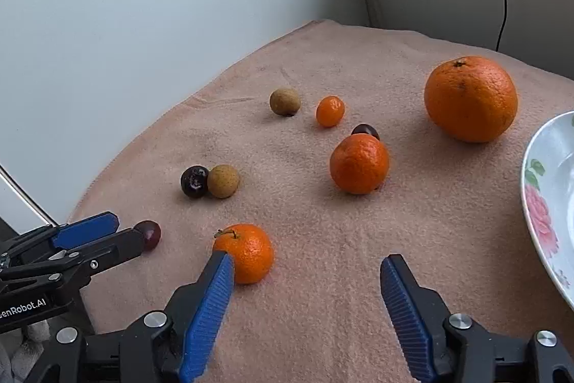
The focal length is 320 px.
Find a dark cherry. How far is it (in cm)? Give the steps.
Pixel: (195, 177)
Edge pixels: (192, 197), (195, 165)
Apparent size = √((195 − 192)² + (197 − 165)²) = 32 px
True size ≈ 2.6 cm
Distance = focal length × true size ÷ apparent size = 320 × 2.6 ÷ 32 = 26.0 cm
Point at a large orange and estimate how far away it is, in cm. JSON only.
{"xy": [470, 97], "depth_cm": 18.3}
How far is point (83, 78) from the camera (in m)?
0.267
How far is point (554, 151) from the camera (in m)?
0.160
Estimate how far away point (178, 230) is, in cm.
23.4
